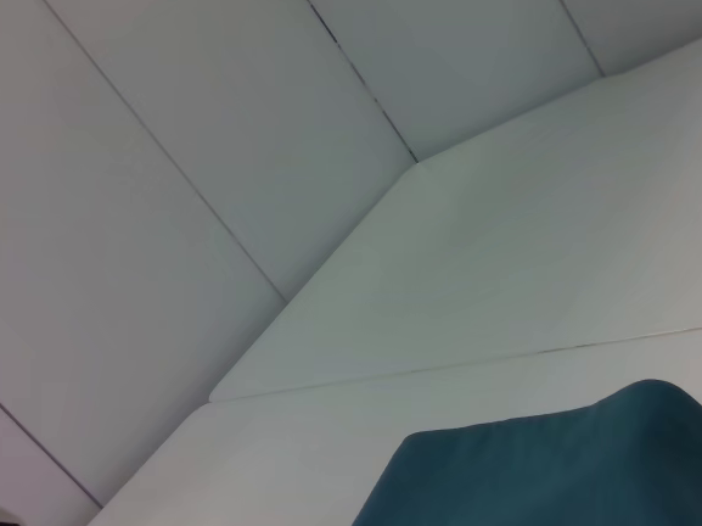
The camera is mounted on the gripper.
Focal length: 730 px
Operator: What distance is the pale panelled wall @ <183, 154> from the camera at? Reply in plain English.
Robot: Roughly 1.053 metres.
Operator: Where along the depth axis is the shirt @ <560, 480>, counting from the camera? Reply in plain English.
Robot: 0.430 metres from the camera.
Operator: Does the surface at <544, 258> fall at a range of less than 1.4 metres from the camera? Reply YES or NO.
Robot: YES.
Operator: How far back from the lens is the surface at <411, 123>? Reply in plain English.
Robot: Depth: 1.257 metres.
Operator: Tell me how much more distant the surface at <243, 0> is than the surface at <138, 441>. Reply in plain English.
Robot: About 0.167 metres.
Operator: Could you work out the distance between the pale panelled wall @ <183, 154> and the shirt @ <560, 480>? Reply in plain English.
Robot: 0.773 metres or so.
